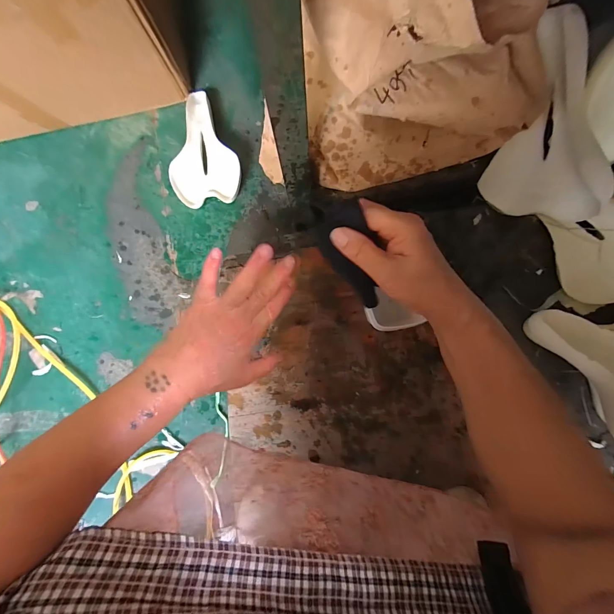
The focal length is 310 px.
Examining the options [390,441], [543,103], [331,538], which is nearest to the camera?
[331,538]

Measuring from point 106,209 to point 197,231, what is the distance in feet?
0.76

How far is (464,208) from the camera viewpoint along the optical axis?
0.56m

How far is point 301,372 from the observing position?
1.832 ft

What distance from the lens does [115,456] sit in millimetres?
238

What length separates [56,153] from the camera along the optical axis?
0.73m

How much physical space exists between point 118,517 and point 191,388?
119 millimetres

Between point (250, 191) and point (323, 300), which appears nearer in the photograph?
point (323, 300)

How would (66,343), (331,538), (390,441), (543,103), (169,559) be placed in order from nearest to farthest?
(169,559)
(331,538)
(543,103)
(390,441)
(66,343)

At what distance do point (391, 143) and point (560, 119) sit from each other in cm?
22.3

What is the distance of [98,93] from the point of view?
0.67 m

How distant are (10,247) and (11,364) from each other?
0.29 m

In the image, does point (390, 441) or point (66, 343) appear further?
point (66, 343)

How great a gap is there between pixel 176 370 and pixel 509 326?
0.56 metres

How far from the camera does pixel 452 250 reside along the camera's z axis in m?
0.59

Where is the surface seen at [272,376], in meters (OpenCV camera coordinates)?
(-0.065, 0.129, 0.557)

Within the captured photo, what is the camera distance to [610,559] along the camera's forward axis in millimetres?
211

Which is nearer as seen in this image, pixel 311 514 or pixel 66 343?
pixel 311 514

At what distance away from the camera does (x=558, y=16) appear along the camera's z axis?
372mm

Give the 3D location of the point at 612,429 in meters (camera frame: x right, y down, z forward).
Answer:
(0.422, 0.170, 0.431)

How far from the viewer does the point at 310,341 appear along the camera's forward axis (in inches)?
22.30

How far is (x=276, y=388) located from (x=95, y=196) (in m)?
0.63

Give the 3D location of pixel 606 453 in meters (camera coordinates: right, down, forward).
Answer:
(0.509, 0.251, 0.531)
